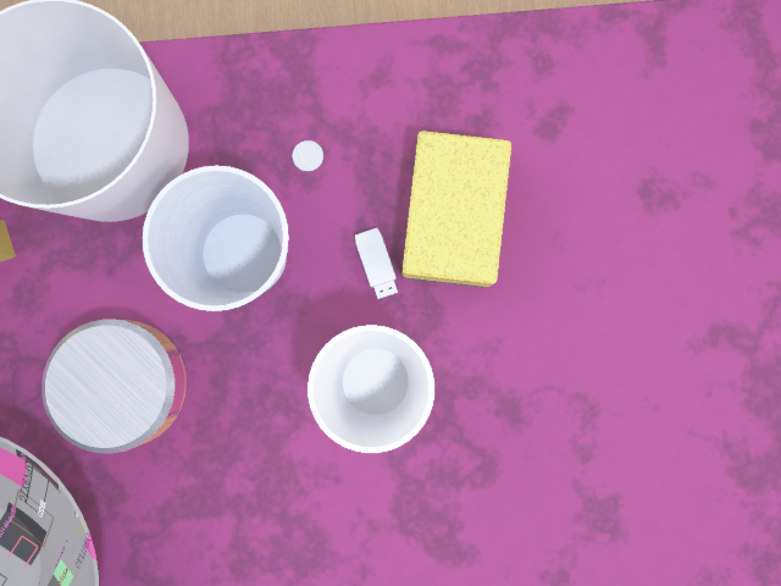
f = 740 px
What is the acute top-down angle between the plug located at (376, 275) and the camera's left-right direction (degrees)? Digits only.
71

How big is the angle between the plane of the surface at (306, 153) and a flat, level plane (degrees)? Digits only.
0

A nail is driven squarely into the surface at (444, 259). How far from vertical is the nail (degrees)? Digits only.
0

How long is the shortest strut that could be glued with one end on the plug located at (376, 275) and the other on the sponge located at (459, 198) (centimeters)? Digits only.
0.5

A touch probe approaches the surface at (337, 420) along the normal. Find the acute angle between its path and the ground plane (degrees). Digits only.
8

